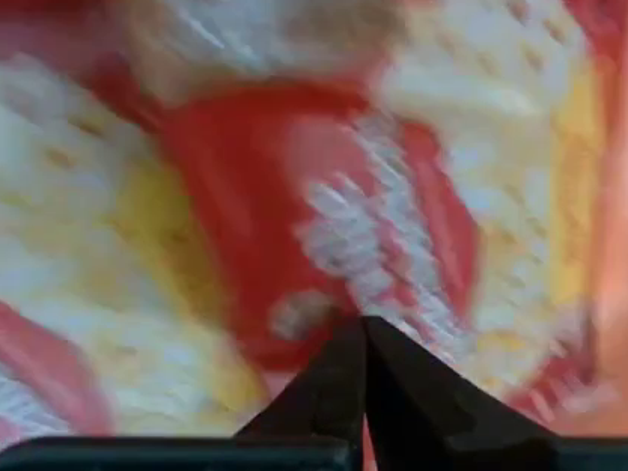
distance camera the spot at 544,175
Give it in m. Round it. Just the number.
0.13
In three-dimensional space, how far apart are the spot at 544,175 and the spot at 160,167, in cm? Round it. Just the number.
9
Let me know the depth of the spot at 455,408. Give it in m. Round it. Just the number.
0.06
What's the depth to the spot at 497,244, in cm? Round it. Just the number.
13
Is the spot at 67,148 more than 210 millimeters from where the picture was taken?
No.
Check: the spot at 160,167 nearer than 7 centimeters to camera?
No.
